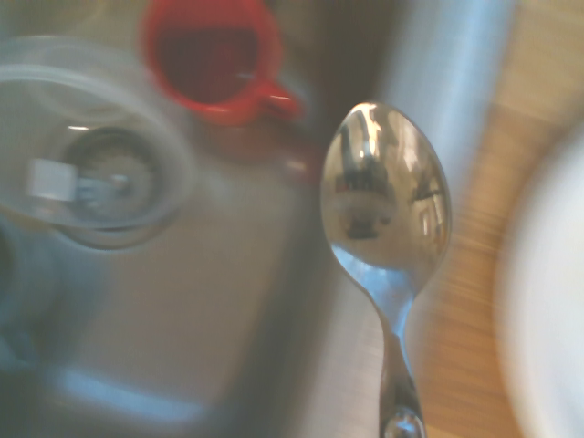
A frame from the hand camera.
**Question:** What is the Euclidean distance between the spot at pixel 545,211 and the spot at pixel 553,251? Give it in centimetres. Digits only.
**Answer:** 1.6

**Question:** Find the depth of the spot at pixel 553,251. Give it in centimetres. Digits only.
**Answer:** 22.3

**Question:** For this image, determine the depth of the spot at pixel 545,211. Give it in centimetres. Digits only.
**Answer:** 22.4

